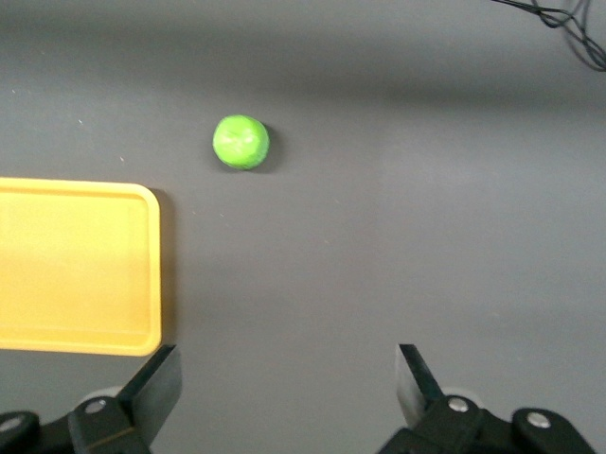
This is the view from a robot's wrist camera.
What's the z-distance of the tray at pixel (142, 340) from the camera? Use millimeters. about 569 millimetres
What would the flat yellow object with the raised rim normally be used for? Holding or carrying things
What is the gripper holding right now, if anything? Nothing
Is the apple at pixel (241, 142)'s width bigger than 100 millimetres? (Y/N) N
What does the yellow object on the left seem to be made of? Plastic
